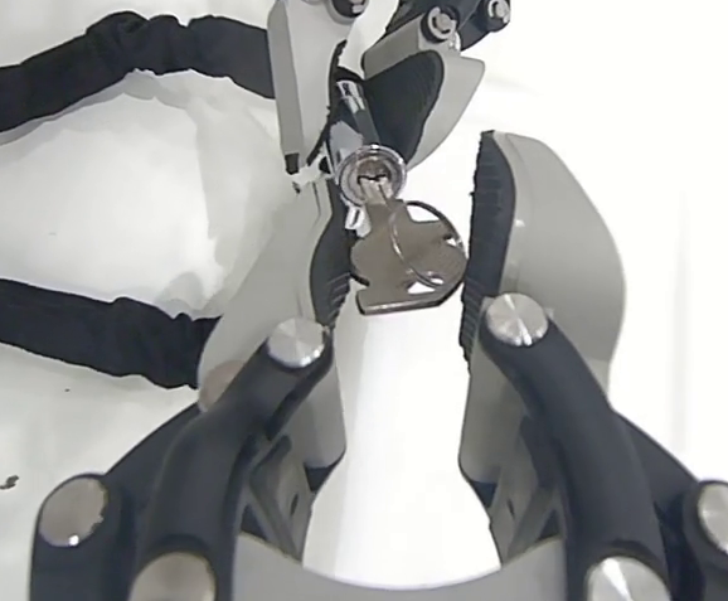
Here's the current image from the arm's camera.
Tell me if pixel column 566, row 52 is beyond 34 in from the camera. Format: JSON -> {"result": false}
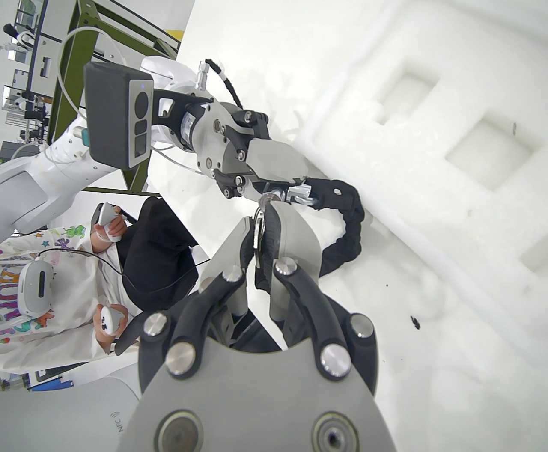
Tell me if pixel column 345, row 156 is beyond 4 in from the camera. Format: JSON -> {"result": true}
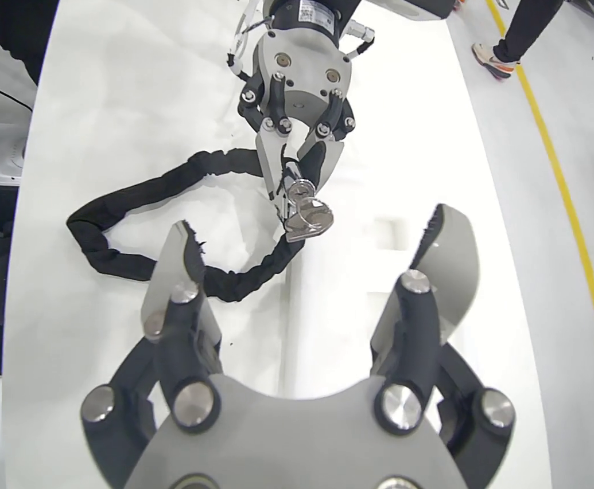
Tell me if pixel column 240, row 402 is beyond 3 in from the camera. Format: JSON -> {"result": false}
